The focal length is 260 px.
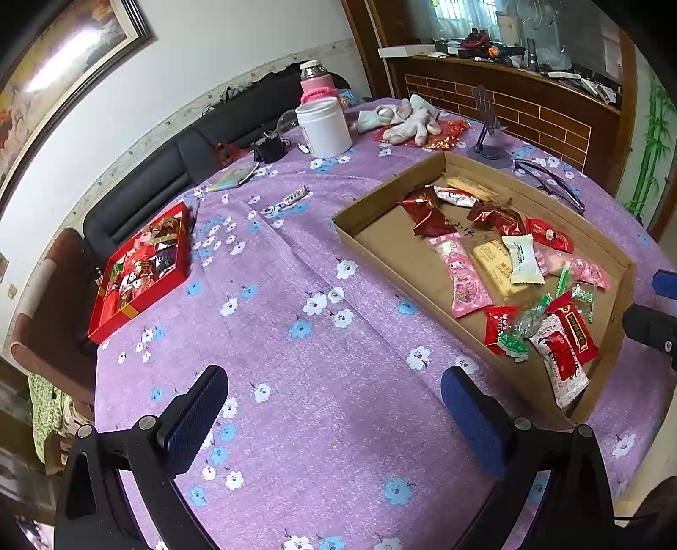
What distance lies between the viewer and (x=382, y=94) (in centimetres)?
130.3

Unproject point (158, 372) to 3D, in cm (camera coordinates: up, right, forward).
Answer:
(-10.6, -22.8, 26.9)

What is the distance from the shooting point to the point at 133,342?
0.314 meters

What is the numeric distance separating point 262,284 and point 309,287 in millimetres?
65

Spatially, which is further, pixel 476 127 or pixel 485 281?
pixel 476 127

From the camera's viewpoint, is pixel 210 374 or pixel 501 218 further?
pixel 501 218

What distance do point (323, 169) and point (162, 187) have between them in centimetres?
122.8

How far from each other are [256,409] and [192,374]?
0.101 metres

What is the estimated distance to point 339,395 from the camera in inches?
8.04

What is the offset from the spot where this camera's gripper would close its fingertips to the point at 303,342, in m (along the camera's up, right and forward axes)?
(-0.013, -0.030, 0.113)

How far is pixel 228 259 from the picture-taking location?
0.346 metres

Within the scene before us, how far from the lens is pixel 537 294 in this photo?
183 mm

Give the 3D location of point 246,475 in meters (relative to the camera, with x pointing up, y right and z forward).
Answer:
(-0.163, -0.078, 0.178)

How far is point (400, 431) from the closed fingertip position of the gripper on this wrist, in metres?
0.097

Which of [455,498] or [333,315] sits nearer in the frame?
[455,498]

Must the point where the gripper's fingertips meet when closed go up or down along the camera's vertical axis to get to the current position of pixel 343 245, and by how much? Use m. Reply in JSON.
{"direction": "up", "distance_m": 0.086}

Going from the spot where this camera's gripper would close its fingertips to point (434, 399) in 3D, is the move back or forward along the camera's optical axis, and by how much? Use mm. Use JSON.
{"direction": "forward", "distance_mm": 49}

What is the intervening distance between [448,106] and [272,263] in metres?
1.145

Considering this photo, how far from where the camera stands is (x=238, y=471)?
18.1cm

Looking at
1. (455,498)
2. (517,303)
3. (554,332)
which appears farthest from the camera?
(517,303)

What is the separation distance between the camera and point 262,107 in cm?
114.4

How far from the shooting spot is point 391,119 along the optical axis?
1.430 ft

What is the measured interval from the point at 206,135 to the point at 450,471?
1.563 meters

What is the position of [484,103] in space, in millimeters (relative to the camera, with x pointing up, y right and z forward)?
(279, 223, 262)

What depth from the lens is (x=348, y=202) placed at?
0.343 m

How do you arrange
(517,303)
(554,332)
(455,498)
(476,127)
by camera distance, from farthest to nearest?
1. (476,127)
2. (517,303)
3. (554,332)
4. (455,498)

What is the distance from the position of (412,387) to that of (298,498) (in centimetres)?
13.1
